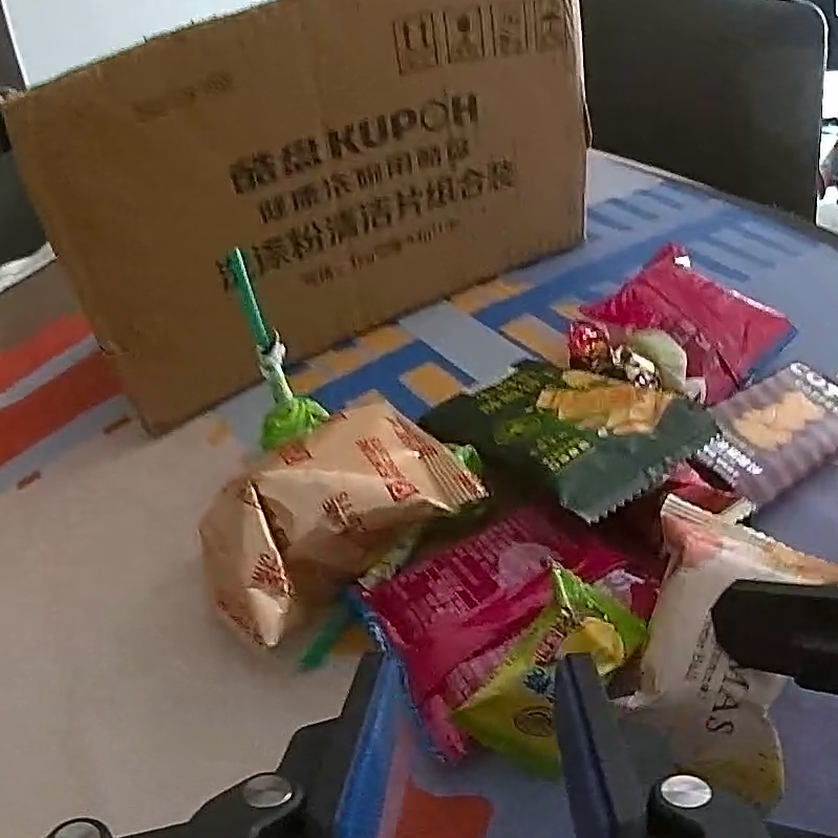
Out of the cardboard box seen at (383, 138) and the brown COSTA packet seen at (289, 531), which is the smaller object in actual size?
the brown COSTA packet

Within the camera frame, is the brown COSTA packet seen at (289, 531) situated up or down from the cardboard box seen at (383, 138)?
down

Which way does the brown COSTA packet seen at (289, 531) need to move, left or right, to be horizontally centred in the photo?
right

